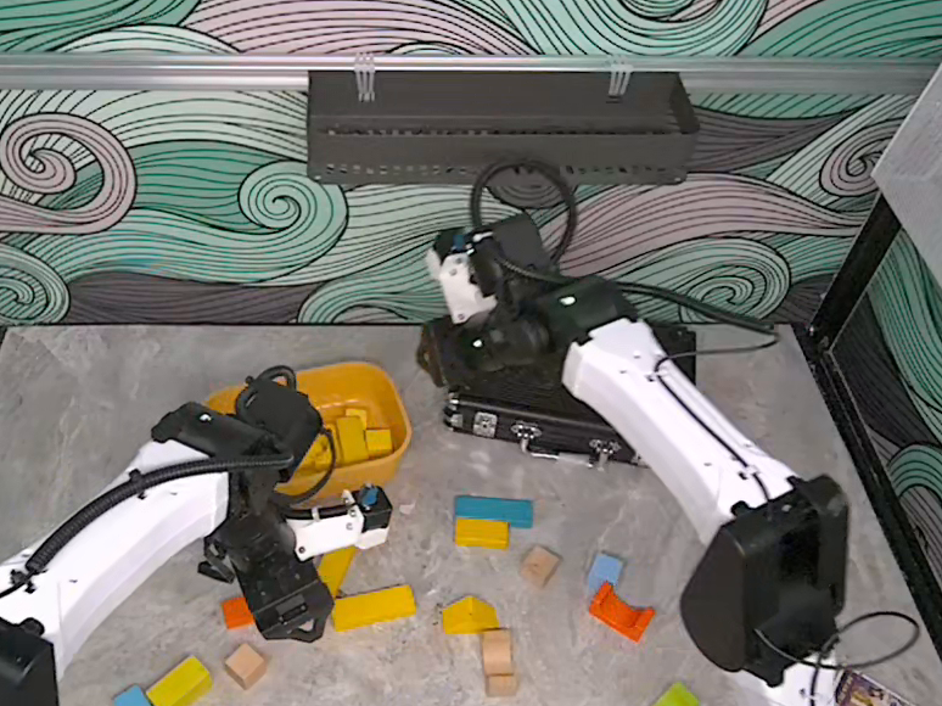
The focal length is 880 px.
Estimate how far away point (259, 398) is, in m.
0.719
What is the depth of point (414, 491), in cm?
106.5
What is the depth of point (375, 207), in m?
1.132
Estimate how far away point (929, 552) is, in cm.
106.2
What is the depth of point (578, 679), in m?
0.912
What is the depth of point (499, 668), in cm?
91.6
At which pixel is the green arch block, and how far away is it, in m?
(677, 705), 0.869 m
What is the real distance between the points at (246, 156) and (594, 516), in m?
0.601
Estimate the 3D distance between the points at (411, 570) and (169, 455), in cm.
47.1
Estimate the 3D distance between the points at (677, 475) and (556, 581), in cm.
39.4
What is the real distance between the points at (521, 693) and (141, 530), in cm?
51.6
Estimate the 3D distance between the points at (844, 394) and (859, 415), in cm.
4.2
